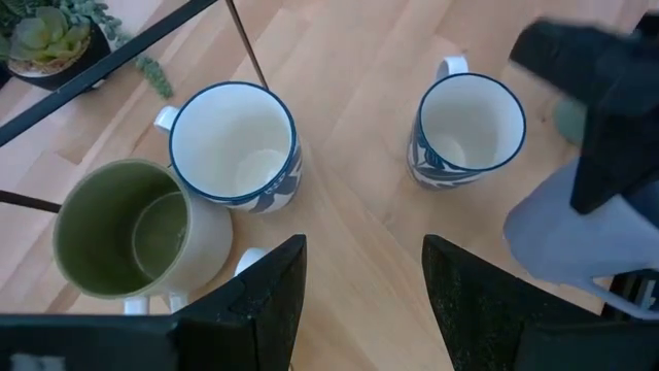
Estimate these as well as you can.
- Can you tell how far point (244, 22) is from the camera?
- 42.6cm
- Looking at this photo, what's the depth of point (91, 128)?
- 39.3cm
- Which of point (89, 232) and point (311, 225) is at the greater distance from the camera?
- point (311, 225)
- Tell me how far it is between point (602, 79) and point (244, 22).
- 40.8cm
- How far is point (602, 79) from where the picture was taken?
- 12.8cm
- What's the z-distance of point (271, 322) from the camera?
- 6.6cm
- I want to know how far point (66, 223) is from the camera.
- 23.2cm
